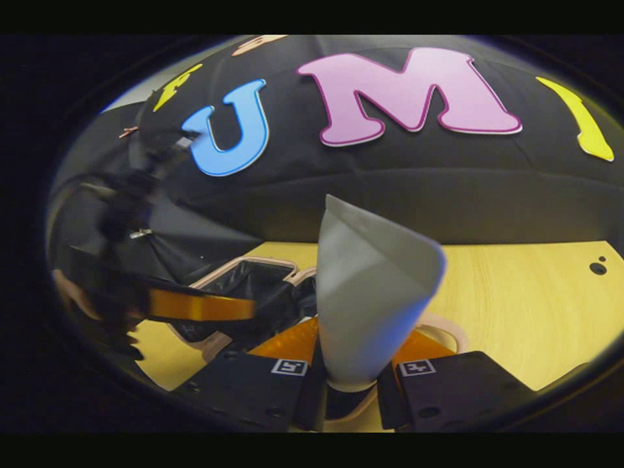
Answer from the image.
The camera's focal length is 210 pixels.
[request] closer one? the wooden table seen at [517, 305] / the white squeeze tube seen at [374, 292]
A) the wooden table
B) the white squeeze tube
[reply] B
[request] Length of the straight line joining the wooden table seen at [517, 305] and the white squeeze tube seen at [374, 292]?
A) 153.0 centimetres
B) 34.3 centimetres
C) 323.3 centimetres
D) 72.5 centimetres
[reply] B
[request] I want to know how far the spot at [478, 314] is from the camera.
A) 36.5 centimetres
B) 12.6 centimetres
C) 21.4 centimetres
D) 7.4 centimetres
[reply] C
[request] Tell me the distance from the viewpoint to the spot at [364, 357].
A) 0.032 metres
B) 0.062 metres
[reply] B
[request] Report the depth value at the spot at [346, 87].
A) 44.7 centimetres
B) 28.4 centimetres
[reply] B
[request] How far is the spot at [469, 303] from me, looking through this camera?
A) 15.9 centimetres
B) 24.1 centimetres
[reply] B
